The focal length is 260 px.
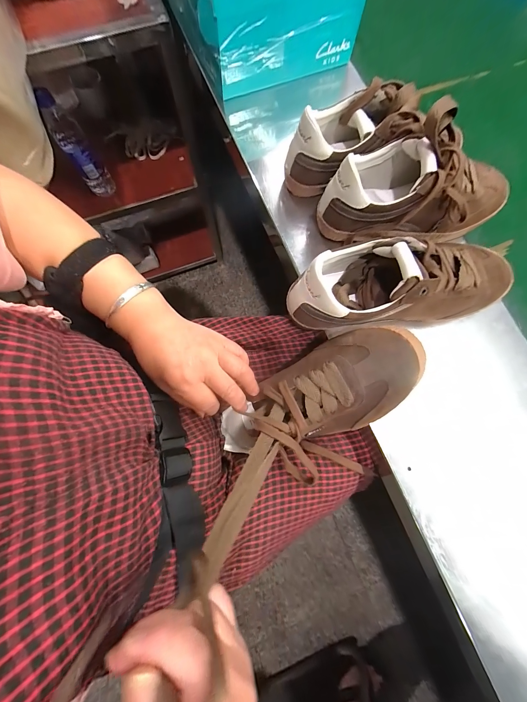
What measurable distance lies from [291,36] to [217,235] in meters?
0.780

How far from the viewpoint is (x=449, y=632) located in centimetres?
78.8

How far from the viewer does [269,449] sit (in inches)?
9.89

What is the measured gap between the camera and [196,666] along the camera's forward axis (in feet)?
0.395

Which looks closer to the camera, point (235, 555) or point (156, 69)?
point (235, 555)

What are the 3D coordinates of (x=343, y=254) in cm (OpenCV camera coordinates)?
(8.5, -10.3, 28.0)

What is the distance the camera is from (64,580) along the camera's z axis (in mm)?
144

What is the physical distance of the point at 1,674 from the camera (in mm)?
116

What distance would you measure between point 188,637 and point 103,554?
0.081m

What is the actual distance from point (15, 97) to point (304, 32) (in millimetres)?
394

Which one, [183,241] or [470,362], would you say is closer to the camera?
[470,362]

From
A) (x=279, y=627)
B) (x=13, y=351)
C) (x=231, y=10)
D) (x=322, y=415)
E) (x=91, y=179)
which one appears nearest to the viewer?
(x=13, y=351)

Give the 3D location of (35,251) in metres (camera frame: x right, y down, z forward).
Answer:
(-0.203, -0.089, 0.233)

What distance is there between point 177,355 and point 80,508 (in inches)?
4.93

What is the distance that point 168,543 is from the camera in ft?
0.798

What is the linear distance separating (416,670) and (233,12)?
5.308 feet

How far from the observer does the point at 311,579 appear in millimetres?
906

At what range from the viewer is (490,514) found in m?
0.348

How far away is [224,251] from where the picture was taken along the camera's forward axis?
44.50 inches

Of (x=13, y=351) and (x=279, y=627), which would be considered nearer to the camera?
(x=13, y=351)

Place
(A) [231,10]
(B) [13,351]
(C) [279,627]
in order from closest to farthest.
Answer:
1. (B) [13,351]
2. (A) [231,10]
3. (C) [279,627]

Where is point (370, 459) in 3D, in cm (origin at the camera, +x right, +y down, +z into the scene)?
(13.7, 13.9, 33.8)

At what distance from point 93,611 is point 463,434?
1.439 feet
